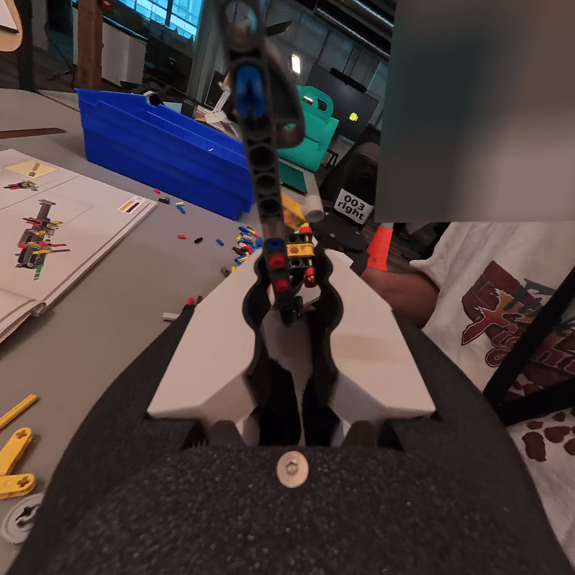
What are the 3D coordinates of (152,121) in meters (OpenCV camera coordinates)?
(-0.295, -0.366, 0.591)

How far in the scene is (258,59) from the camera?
5.2 centimetres

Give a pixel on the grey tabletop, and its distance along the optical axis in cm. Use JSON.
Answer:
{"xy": [94, 362], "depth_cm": 21.0}

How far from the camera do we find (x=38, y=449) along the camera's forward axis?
0.160 meters

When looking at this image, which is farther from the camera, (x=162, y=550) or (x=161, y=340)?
(x=161, y=340)

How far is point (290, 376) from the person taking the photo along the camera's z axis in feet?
0.876

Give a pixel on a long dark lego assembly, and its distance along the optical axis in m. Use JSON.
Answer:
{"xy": [266, 188], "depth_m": 0.075}

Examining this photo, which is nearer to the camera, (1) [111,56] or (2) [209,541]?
(2) [209,541]

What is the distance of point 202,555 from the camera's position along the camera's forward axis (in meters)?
0.041

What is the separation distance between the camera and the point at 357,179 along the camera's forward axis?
0.254m

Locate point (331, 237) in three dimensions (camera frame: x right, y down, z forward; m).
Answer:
(0.046, -0.050, 0.265)

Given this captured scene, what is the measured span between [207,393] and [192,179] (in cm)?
47.6

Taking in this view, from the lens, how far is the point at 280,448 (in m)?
0.053

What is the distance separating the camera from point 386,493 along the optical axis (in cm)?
4.6

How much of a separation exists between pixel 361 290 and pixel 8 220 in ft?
1.207

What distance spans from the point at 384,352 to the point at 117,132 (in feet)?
1.747

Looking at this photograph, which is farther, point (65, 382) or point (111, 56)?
point (111, 56)

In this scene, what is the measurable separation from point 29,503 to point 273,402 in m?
0.149

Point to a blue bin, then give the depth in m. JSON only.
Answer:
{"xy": [162, 150], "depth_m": 0.442}

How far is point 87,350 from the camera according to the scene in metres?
0.216
